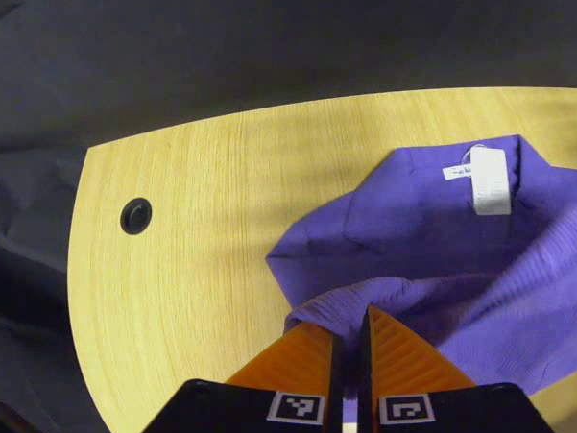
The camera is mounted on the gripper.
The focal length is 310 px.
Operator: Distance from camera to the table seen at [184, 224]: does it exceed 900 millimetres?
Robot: no
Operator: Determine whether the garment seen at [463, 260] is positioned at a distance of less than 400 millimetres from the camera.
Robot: yes
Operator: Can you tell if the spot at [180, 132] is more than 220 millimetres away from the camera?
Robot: yes
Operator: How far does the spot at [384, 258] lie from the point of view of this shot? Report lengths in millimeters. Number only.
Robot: 302
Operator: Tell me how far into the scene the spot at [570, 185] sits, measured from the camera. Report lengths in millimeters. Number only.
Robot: 264
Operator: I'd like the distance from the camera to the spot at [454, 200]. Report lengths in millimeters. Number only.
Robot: 305
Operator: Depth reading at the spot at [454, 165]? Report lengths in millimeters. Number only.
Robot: 312
